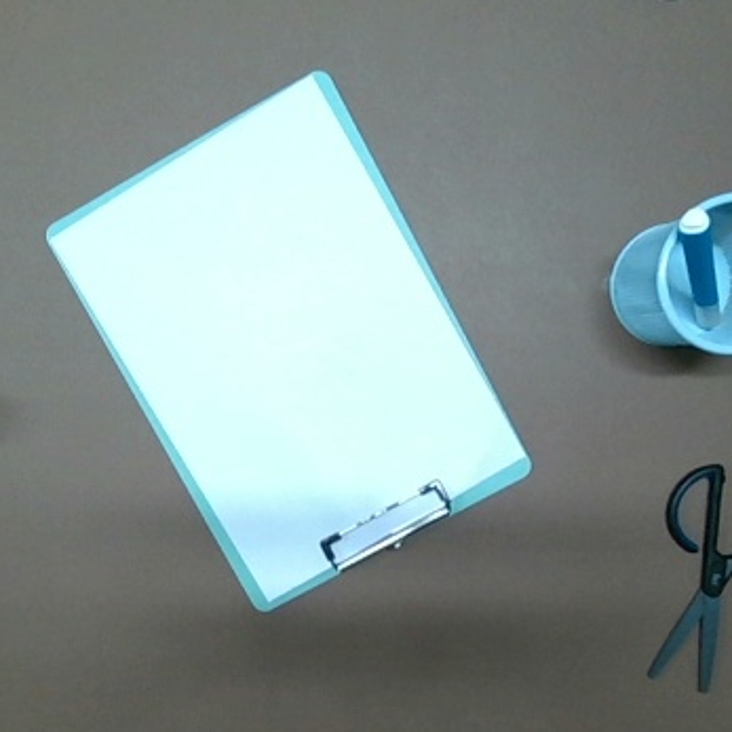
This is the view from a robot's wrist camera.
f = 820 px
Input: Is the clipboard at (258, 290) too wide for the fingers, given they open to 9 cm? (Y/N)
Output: Y
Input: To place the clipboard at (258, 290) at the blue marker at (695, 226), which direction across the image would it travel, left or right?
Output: right
